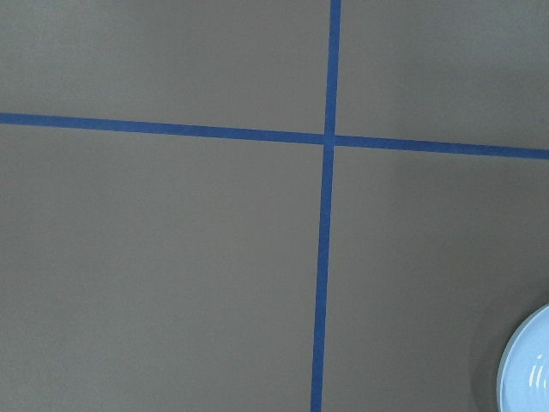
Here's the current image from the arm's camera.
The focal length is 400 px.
How long would a straight line from pixel (423,391) to pixel (294,22) be?
a) 0.248 m
b) 0.363 m
c) 0.530 m
d) 0.776 m
Answer: b)
What's the depth to pixel (294,22)?
a) 0.220 m
b) 0.374 m
Answer: b)
Is pixel (105,279) more than 0.2 m from where the picture was taken?
a) Yes
b) No
Answer: a)
Along the viewing direction, how far away is pixel (416,163)?
a) 0.242 m
b) 0.579 m
c) 0.157 m
d) 0.375 m
Answer: d)
Tell me if pixel (423,391) is nearer to the camera than 0.5 m.
a) Yes
b) No
Answer: a)
